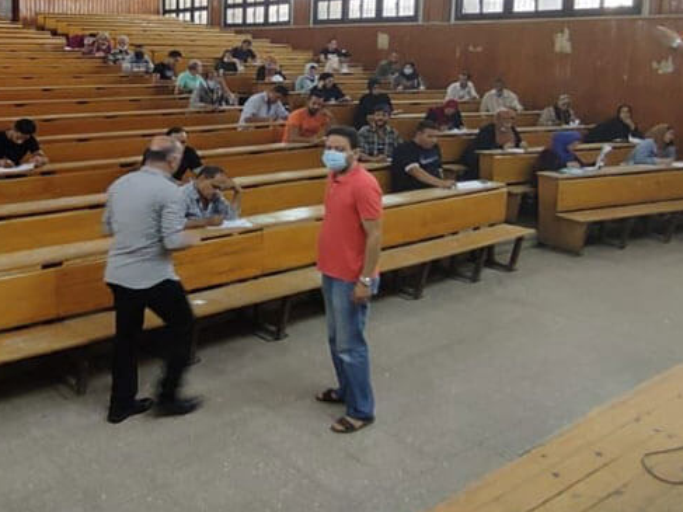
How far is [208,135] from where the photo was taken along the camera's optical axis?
7.14m

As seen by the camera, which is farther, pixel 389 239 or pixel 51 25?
pixel 51 25

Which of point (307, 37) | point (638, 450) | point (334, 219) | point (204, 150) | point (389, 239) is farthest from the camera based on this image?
point (307, 37)

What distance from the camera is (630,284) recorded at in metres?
6.13

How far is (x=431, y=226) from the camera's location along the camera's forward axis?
18.9 feet

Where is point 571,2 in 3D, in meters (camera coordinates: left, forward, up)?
(-3.34, 10.43, 3.81)

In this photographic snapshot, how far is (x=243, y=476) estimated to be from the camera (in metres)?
3.11

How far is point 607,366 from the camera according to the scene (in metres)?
4.48

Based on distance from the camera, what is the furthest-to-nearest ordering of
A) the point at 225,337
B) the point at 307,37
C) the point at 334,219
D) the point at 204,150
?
1. the point at 307,37
2. the point at 204,150
3. the point at 225,337
4. the point at 334,219

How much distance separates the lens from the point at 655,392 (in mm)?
3258

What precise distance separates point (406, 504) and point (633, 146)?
7037 mm

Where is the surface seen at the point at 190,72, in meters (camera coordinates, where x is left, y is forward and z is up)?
(2.16, 9.34, 2.61)

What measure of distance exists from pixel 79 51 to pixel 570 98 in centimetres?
821

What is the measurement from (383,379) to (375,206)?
123 centimetres

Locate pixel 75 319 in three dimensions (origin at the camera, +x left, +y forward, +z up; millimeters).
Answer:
(1501, 3792, -347)

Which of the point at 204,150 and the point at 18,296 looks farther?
the point at 204,150

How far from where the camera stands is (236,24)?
15.9m

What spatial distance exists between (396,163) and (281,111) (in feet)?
7.69

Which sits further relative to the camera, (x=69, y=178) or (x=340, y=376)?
(x=69, y=178)

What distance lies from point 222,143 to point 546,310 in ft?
12.2

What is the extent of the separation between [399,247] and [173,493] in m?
3.03

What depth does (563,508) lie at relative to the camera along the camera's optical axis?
2416 millimetres

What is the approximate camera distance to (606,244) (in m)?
7.36
